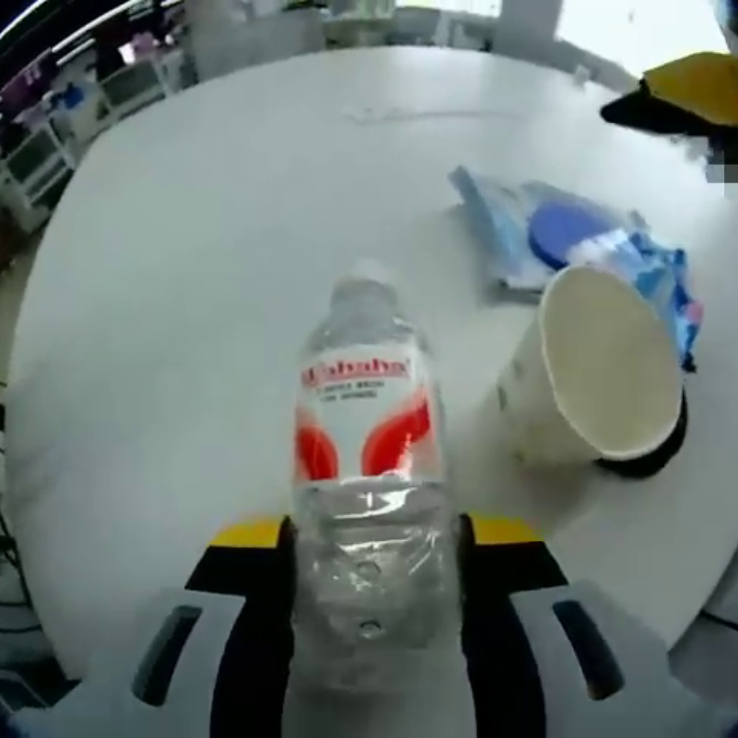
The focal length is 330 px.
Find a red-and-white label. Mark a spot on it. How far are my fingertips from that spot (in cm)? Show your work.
Where the fingertips would meet: at (358, 504), depth ≈ 12.4 cm
Red-and-white label: at (368, 406), depth ≈ 9.6 cm
Forward = object depth - fingertip depth = 9.6 - 12.4 = -2.8 cm
Right of the fingertips ≈ 0.4 cm
Down from the fingertips ≈ -4.2 cm
Straight-line distance = √(forward² + right² + down²) = √((-2.8)² + 0.4² + (-4.2)²) = 5.1 cm
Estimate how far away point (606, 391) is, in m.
0.12
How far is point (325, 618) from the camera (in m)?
0.07
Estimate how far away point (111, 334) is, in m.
0.18
